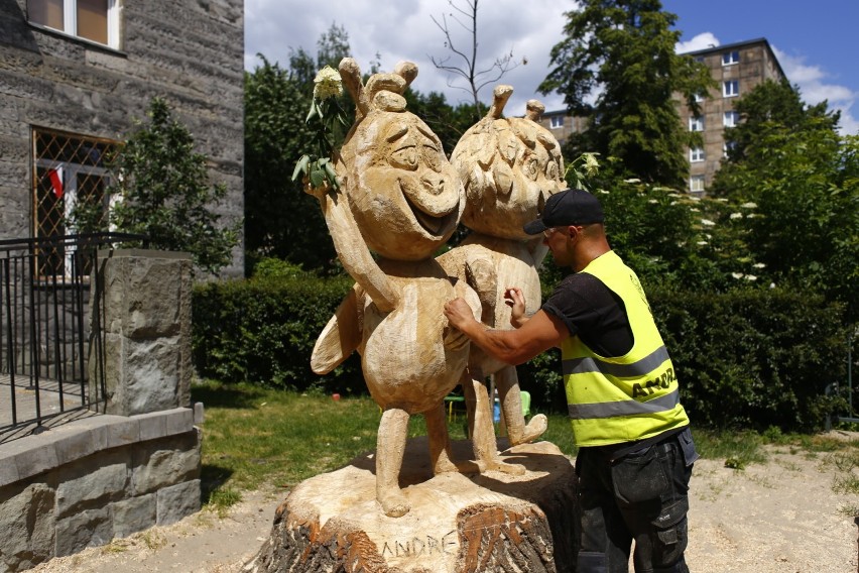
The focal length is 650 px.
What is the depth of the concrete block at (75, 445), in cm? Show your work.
Edge pixels: (92, 426), (53, 466)
Actual size ~ 32.8 cm
Apparent size = sqrt((92 - 53)**2 + (466 - 426)**2) = 56 px
Depth = focal length * actual size / apparent size = 650 * 32.8 / 56 = 380.7 cm
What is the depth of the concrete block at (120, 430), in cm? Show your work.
Edge pixels: (116, 416), (116, 447)
Actual size ~ 19.6 cm
Apparent size = 447 - 416 = 31 px
Depth = focal length * actual size / apparent size = 650 * 19.6 / 31 = 411.0 cm
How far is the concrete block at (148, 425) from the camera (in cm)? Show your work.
Edge pixels: (138, 428), (163, 424)
Actual size ~ 16.5 cm
Apparent size = sqrt((163 - 138)**2 + (428 - 424)**2) = 25 px
Depth = focal length * actual size / apparent size = 650 * 16.5 / 25 = 429.0 cm
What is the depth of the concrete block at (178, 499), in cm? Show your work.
Edge pixels: (199, 479), (157, 524)
Actual size ~ 42.8 cm
Apparent size = sqrt((199 - 157)**2 + (524 - 479)**2) = 62 px
Depth = focal length * actual size / apparent size = 650 * 42.8 / 62 = 448.7 cm
